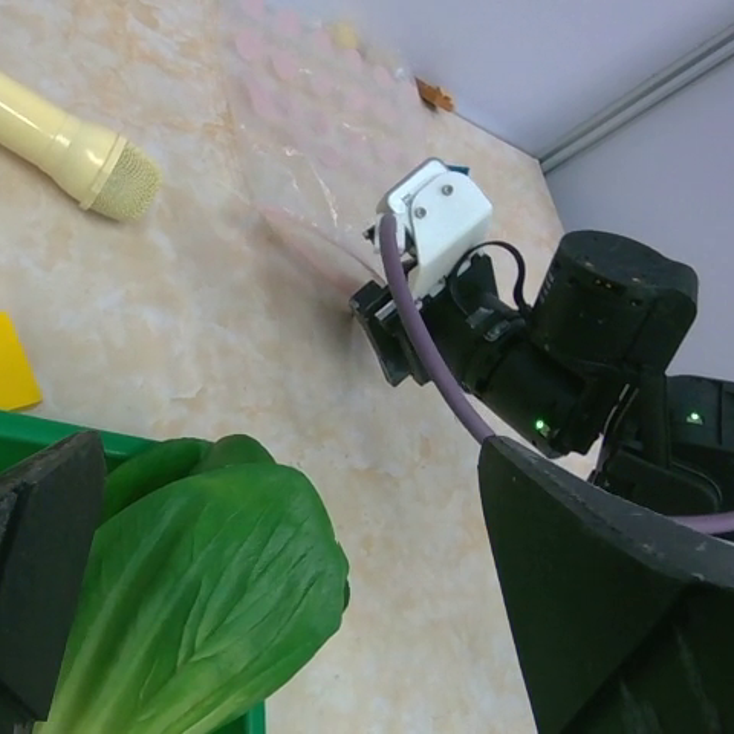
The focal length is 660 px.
In an upside-down mirrored copy of this picture, flipped only top to bottom, which half holds the bok choy: left or right? Answer: Left
Would the NumPy slice img[:, img.shape[1] // 2:] include the bok choy? Answer: No
